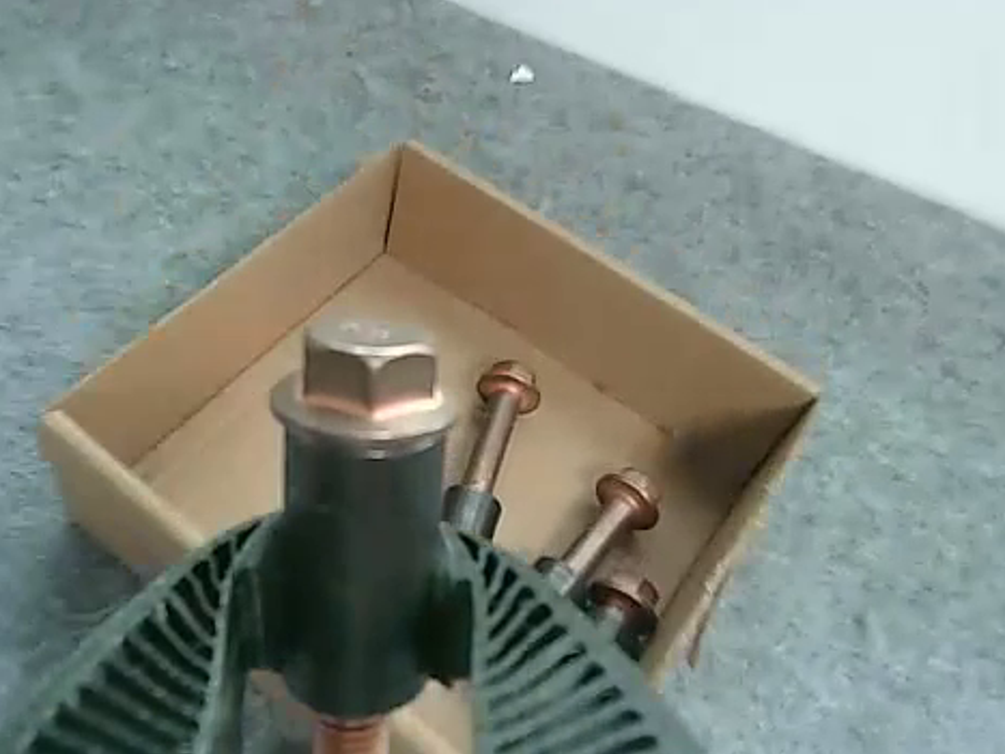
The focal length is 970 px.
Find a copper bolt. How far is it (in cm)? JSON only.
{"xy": [506, 388], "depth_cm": 30.4}
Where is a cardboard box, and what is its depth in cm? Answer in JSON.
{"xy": [162, 444], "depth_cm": 29.0}
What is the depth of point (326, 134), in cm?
39.2
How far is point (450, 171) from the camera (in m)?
0.31
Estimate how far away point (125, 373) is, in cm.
25.7
